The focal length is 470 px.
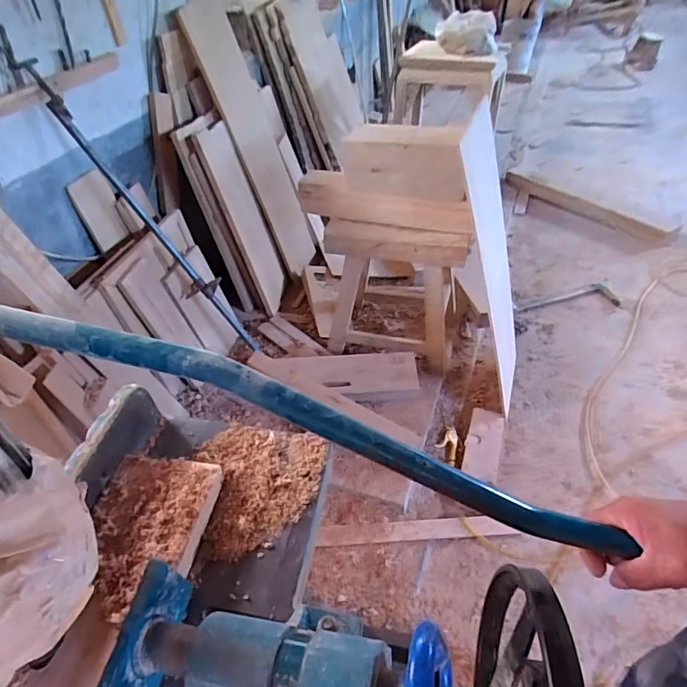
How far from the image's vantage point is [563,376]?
6.062 feet

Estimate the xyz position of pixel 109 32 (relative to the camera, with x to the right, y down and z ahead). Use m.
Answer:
(-0.680, -0.885, 1.423)

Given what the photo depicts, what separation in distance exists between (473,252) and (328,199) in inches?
25.07

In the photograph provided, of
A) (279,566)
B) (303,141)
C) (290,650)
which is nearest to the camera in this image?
(290,650)

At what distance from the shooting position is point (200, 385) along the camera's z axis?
169.3 cm

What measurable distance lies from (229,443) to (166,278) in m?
1.206

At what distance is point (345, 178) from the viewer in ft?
4.708

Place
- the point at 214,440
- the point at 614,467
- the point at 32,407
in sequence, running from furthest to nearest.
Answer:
the point at 614,467 → the point at 32,407 → the point at 214,440

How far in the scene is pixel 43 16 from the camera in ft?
4.017

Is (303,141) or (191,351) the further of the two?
(303,141)

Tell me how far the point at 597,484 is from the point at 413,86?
5.598 ft

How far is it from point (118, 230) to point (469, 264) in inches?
49.94

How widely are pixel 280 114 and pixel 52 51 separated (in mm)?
1125

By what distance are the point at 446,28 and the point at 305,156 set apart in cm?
76.5

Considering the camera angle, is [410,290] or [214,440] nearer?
[214,440]

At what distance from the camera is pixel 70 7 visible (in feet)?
4.205

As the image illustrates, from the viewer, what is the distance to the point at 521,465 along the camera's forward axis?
5.147ft

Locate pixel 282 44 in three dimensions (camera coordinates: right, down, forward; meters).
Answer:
(-0.265, -1.228, 2.107)

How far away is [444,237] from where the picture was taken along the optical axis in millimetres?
1482

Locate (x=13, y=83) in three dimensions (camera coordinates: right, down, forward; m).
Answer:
(-0.807, -0.628, 1.176)

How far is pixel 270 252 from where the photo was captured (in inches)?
77.13

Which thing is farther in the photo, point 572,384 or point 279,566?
point 572,384

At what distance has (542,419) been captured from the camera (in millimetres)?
1723
